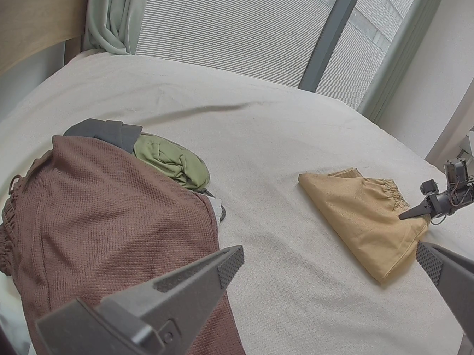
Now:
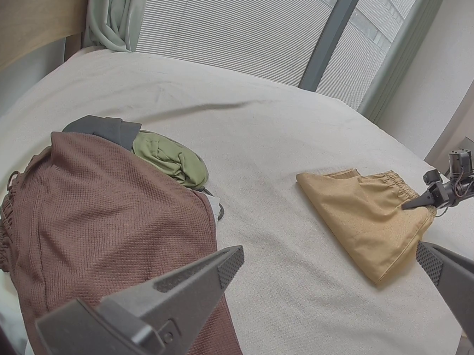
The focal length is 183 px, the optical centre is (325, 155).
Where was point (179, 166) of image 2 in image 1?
[181, 168]
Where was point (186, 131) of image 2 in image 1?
[187, 133]
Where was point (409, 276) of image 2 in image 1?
[411, 275]
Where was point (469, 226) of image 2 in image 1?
[470, 226]
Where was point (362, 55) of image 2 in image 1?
[361, 55]
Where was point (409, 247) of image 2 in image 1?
[410, 250]
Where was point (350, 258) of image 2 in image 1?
[352, 257]
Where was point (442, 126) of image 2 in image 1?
[442, 125]
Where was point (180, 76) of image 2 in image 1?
[180, 79]
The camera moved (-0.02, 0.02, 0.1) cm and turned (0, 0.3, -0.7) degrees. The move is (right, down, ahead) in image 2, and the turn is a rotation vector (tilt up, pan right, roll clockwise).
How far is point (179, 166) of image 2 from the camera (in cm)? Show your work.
Match in image 1: (181, 168)
Lens distortion: too large to triangulate
Estimated depth ≈ 23.2 cm
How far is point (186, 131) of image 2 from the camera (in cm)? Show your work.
Match in image 1: (187, 133)
Lens distortion: too large to triangulate
Estimated depth ≈ 34.2 cm
